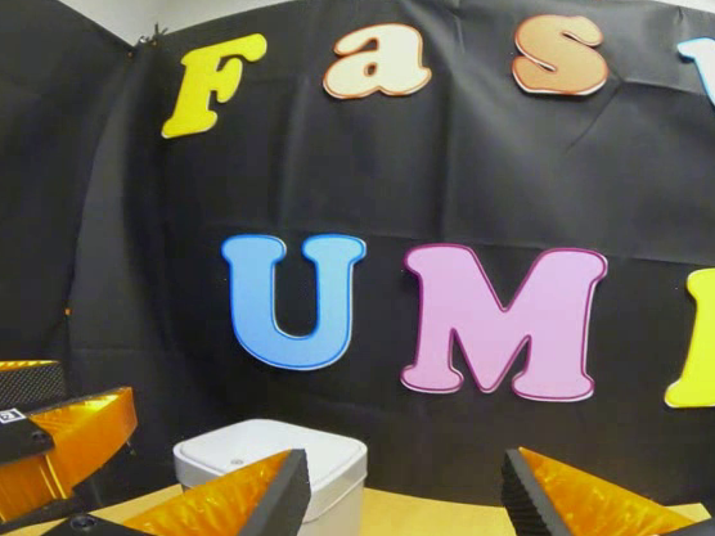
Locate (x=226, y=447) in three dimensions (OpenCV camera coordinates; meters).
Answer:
(-0.163, 0.244, 0.436)

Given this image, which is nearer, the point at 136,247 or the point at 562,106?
the point at 562,106

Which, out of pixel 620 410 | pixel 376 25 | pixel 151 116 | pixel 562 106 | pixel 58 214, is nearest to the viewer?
pixel 620 410

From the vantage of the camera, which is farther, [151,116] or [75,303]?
[151,116]

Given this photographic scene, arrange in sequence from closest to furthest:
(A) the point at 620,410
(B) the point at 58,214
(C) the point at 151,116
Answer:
1. (A) the point at 620,410
2. (B) the point at 58,214
3. (C) the point at 151,116

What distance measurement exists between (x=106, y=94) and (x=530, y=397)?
1.230 metres

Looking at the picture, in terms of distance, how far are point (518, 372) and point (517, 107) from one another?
1.836 feet

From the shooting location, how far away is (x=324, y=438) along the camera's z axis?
50.4cm

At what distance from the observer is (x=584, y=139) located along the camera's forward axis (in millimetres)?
632

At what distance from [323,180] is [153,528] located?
77.9 centimetres

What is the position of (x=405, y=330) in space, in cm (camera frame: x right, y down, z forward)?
(8.7, 13.0, 73.1)

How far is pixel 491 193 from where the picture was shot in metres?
0.685

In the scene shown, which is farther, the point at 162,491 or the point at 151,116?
the point at 151,116

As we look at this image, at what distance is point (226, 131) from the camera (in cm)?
88.7

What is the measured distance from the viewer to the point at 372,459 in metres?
0.772

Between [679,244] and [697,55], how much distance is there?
20.08 inches

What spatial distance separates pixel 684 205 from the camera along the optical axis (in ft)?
1.823

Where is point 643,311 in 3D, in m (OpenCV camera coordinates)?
(0.490, 0.083, 0.576)

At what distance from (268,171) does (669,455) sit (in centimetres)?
106.7

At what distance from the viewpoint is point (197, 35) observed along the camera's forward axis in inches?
36.71

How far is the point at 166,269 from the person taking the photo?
921 mm

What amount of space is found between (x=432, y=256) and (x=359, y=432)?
0.430 meters

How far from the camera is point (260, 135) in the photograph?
33.88 inches
